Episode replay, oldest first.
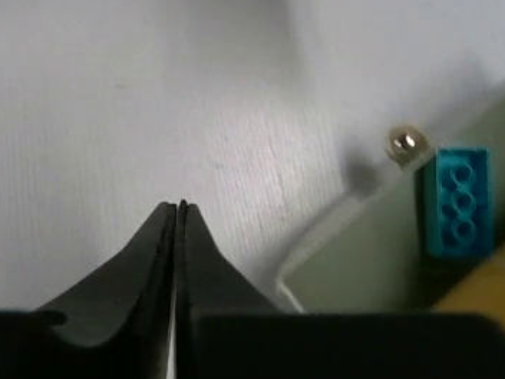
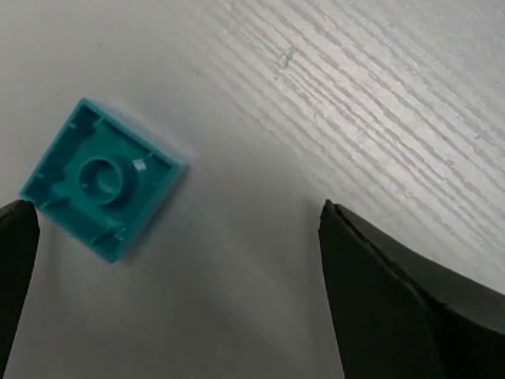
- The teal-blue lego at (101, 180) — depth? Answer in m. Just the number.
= 0.147
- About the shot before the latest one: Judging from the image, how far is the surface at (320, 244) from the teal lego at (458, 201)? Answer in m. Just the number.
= 0.075
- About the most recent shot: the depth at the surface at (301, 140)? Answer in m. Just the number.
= 0.163
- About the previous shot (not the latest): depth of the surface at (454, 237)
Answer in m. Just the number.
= 0.291
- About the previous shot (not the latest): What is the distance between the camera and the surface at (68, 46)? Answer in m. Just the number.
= 0.366
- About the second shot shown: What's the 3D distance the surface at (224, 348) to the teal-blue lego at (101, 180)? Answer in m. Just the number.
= 0.062
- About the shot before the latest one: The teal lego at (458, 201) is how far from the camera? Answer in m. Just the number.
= 0.294
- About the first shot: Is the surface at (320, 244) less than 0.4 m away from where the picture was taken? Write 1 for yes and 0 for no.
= 1
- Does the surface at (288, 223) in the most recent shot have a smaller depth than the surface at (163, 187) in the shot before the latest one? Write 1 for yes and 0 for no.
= 1
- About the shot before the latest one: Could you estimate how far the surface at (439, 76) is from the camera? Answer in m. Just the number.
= 0.394
